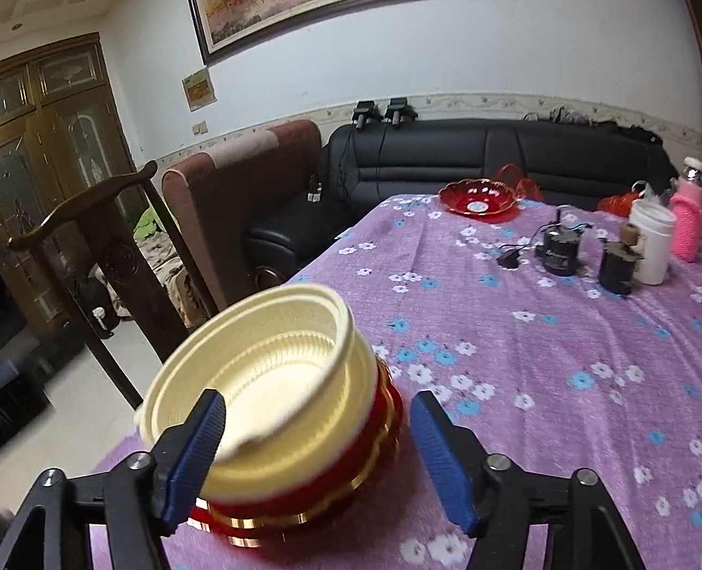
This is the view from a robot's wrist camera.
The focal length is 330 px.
In this image, the depth of the spot at (x=63, y=430) is roughly 117 centimetres.
In this image, the depth of the spot at (x=545, y=95) is roughly 124 centimetres.
In this image, the depth of the spot at (x=338, y=544) is roughly 18 centimetres.
In this image, the depth of the spot at (x=466, y=64) is roughly 133 centimetres.
In this image, the depth of the spot at (x=144, y=289) is roughly 68 centimetres.
In this image, the depth of the spot at (x=68, y=254) is roughly 216 centimetres.
